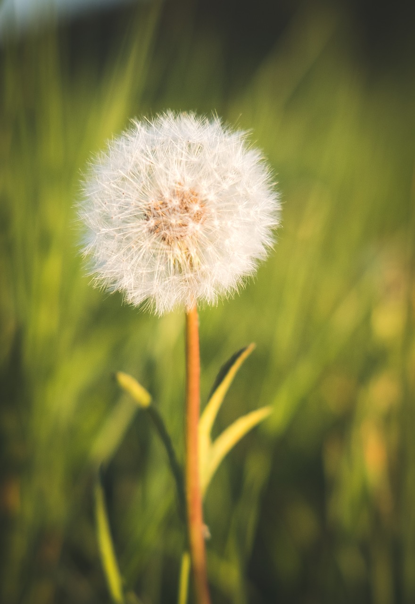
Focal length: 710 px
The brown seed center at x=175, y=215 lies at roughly 0.16 m from the camera.
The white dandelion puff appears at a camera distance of 0.16 m.
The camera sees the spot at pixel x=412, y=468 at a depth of 0.20 m.
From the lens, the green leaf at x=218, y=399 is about 0.15 m away.
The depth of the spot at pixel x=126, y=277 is 0.15 m.
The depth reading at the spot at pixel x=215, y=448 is 0.16 m.
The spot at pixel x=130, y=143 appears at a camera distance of 0.16 m.
